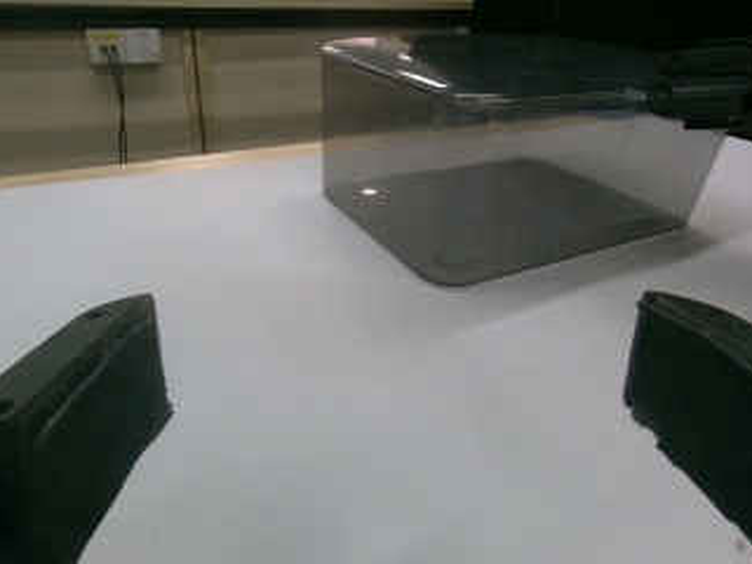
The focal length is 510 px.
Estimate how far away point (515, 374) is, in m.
0.22
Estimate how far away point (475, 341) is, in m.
0.24
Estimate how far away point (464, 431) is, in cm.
19.5
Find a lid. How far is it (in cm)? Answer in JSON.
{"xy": [480, 69], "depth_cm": 27.1}
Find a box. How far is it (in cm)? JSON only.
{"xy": [506, 168], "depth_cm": 24.8}
